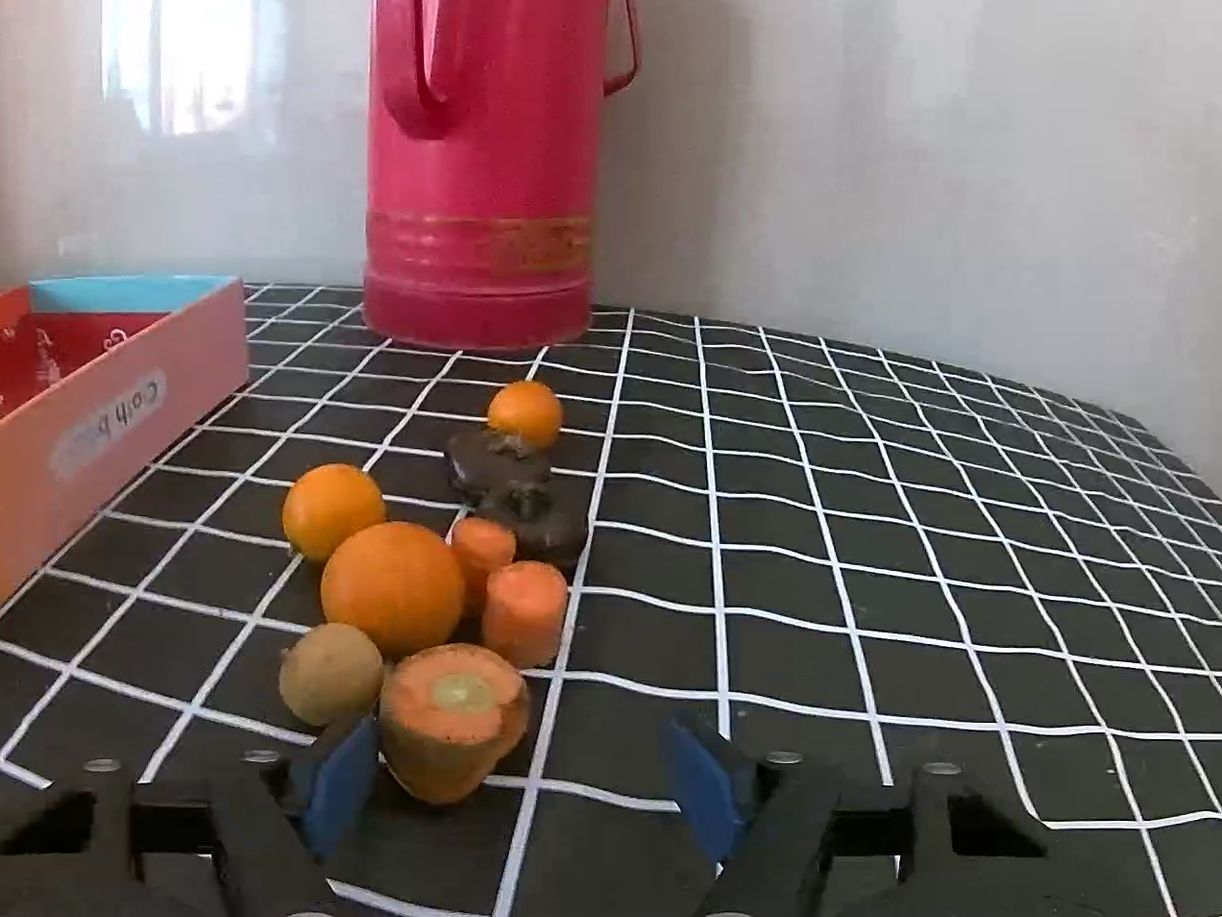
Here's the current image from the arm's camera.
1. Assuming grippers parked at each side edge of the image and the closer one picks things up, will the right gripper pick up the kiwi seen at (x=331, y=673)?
No
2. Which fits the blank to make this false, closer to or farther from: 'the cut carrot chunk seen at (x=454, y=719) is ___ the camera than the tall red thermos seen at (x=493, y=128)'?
Farther from
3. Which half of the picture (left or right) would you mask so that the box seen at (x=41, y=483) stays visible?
Right
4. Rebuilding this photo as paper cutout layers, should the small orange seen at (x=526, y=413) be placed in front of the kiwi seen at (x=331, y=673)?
No
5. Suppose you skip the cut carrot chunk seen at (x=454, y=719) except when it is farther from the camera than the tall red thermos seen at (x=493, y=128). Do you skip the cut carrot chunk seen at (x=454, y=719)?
Yes
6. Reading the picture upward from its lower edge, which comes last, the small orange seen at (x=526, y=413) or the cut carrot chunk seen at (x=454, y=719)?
The small orange
